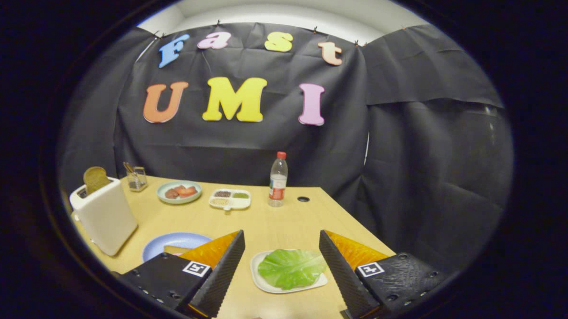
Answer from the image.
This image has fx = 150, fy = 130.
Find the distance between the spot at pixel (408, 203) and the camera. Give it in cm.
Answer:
59.1 cm.
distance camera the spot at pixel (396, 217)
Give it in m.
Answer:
0.640 m.
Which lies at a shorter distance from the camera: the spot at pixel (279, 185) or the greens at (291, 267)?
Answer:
The greens at (291, 267).
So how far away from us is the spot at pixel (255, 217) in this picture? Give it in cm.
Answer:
46.8 cm.
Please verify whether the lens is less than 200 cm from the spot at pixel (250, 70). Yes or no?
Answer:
Yes.
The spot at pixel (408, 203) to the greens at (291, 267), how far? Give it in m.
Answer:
0.753 m.
